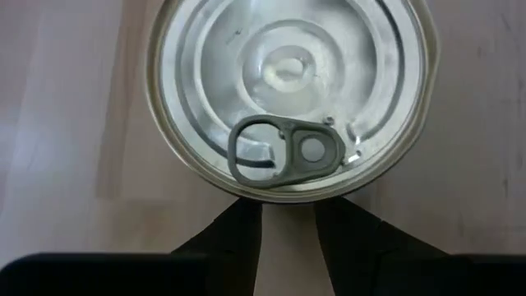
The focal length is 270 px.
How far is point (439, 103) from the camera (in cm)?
11.6
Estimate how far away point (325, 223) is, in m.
0.091
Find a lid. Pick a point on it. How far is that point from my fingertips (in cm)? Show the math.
Where the fingertips would meet: pixel (290, 197), depth ~ 11.0 cm
Lid: pixel (313, 61), depth ~ 9.2 cm
Ahead = object depth - fingertip depth = 9.2 - 11.0 = -1.8 cm
Right of the fingertips ~ 0.7 cm
Down from the fingertips ~ -5.0 cm
Total distance = sqrt(ahead**2 + right**2 + down**2) = sqrt((-1.8)**2 + 0.7**2 + (-5.0)**2) = 5.4 cm
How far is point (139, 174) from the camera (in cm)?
12.0
